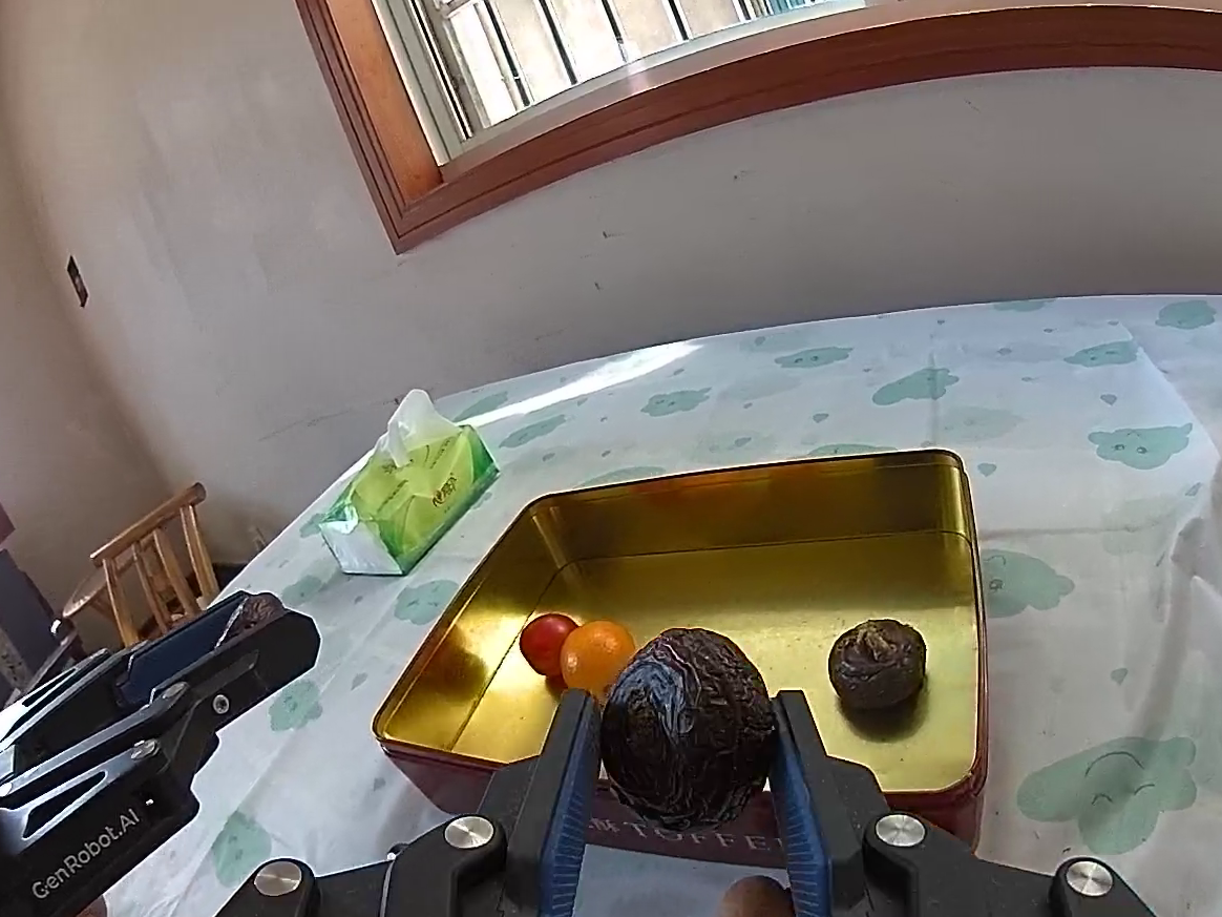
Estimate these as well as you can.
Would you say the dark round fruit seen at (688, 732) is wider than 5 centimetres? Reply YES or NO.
NO.
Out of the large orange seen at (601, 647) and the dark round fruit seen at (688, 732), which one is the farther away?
large orange
